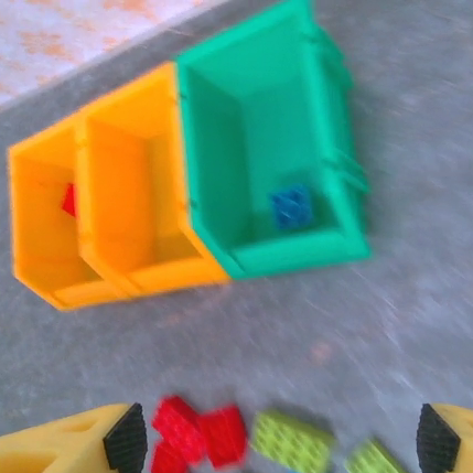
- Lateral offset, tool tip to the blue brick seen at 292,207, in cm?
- Should be 1.1 centimeters right.
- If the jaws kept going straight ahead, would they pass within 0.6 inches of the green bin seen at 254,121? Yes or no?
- No
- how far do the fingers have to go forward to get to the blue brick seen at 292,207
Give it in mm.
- That'd be 263 millimeters.
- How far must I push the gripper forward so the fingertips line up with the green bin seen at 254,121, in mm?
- 342 millimeters ahead.
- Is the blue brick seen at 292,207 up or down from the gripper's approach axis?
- You'd move down.
